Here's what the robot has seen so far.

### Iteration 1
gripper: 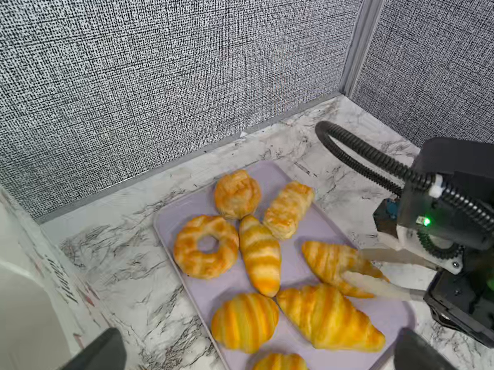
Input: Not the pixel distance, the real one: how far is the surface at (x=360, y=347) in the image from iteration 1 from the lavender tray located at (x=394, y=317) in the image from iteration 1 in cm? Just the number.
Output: 8.4

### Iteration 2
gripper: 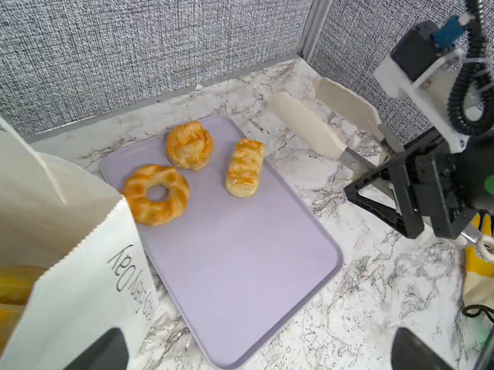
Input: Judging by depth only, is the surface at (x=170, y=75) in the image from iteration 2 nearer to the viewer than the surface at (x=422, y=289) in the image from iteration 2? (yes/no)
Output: No
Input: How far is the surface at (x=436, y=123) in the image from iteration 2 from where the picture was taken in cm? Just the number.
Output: 20.3

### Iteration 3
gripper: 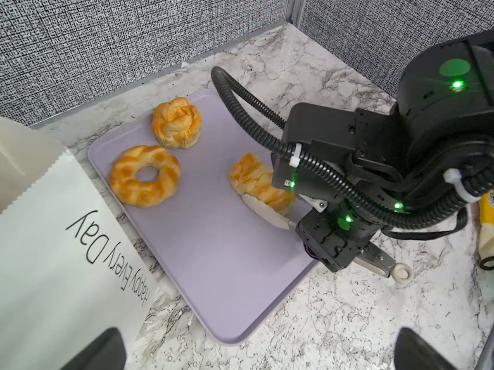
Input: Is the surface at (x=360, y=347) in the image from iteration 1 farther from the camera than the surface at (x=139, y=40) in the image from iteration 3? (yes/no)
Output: No
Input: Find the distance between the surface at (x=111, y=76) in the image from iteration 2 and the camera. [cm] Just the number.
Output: 53.8
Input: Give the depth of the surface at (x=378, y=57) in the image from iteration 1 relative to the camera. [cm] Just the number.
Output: 72.7
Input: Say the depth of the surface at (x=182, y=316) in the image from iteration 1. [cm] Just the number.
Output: 39.9
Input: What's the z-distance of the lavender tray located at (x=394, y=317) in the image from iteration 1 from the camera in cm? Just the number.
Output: 40.8
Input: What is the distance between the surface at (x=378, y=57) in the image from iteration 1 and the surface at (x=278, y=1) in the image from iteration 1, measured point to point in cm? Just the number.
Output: 34.1
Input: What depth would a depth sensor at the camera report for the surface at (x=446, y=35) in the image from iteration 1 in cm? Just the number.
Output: 58.5
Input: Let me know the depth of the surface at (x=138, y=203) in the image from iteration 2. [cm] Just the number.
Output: 43.0
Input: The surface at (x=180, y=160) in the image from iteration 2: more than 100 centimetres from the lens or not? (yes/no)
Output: No
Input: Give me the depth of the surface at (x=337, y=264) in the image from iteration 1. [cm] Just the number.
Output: 41.6
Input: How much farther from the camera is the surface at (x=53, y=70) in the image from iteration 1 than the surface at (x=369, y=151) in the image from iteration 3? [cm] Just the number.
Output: 21.2
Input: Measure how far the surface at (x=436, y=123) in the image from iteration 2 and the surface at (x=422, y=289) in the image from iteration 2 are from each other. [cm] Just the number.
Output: 38.1
